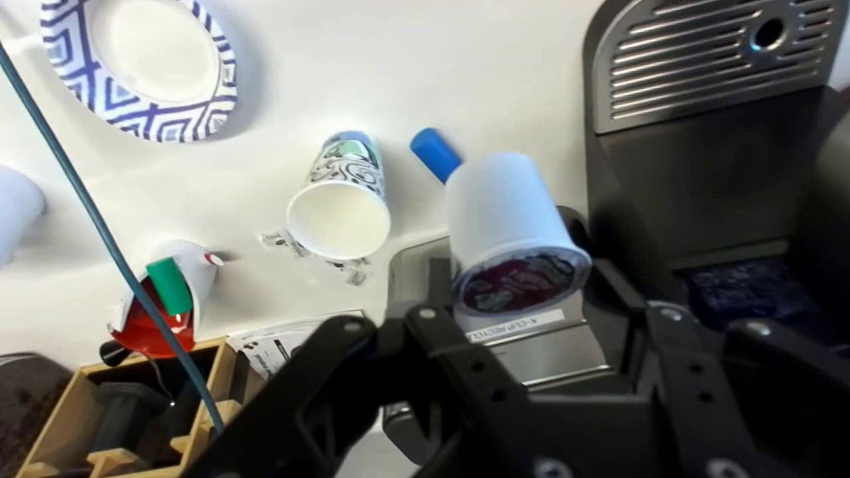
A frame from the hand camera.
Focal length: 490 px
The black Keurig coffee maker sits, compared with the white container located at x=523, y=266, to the right in the photo.
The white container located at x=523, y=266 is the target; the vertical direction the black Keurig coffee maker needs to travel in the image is down.
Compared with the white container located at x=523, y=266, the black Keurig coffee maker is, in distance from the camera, farther.
